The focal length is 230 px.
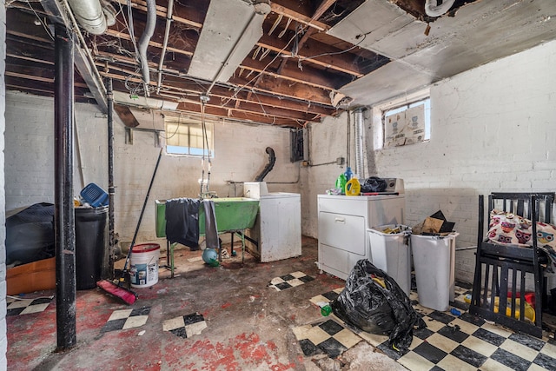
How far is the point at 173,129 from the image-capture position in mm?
4109

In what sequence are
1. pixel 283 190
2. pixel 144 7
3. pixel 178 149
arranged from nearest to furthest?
pixel 144 7 → pixel 178 149 → pixel 283 190

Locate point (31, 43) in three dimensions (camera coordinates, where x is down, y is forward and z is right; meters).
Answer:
(-1.36, 2.14, -2.34)

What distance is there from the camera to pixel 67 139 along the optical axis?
1608 mm

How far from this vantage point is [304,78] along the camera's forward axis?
2.78 m

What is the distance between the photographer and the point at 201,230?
2.93 meters

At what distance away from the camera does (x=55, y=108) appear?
1.60m

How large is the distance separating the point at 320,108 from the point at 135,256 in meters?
3.49

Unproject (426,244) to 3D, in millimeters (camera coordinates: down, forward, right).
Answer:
(536, 2045, 1352)

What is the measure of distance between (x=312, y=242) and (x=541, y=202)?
3.12 meters

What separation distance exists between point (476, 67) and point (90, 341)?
432cm

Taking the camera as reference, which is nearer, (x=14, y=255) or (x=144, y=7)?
(x=144, y=7)

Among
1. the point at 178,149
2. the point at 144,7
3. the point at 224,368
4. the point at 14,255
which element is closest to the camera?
the point at 224,368

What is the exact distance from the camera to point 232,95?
328cm

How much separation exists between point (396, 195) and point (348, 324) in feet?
5.03

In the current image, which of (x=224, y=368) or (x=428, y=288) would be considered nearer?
(x=224, y=368)

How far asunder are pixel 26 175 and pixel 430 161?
17.8 feet

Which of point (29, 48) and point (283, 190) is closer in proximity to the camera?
point (29, 48)

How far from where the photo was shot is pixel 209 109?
3.95m

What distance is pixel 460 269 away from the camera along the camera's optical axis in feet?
8.50

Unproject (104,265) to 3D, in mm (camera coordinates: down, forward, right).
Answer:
(964, 2719, -2091)

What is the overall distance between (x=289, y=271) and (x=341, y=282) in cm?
70

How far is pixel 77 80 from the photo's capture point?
2.84m
